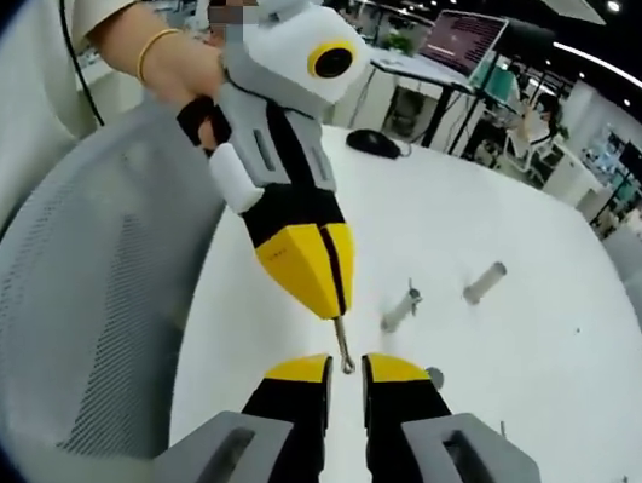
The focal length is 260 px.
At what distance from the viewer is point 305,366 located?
0.312 ft

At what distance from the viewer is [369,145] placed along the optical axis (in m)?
0.462

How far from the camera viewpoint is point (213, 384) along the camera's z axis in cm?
17.9

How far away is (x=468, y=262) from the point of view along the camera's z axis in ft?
1.059

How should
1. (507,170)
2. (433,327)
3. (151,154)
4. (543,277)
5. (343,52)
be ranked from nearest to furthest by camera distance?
(343,52), (151,154), (433,327), (543,277), (507,170)

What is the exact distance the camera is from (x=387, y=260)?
300 millimetres

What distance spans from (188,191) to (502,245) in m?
0.484

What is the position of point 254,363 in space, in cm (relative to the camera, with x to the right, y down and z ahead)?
(-5.9, 10.5, 19.9)

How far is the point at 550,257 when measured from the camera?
376mm

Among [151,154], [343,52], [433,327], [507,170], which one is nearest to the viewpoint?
[343,52]

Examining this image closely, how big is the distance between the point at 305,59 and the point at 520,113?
2.239 meters

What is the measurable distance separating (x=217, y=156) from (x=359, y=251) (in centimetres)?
22.1

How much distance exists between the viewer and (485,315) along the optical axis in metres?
0.264

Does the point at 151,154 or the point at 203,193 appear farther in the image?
the point at 203,193

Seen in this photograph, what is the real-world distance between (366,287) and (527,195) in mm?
622

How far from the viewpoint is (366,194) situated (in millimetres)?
381

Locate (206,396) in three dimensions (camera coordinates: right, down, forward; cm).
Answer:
(-9.8, 12.8, 17.0)

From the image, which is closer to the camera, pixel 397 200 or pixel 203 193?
pixel 203 193

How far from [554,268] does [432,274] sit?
0.335 m

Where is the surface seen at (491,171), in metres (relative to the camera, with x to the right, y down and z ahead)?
(0.462, -0.194, 0.570)

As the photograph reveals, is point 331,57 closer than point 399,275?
Yes

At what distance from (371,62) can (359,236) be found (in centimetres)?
47.7

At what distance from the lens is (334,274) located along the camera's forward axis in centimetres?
12.8
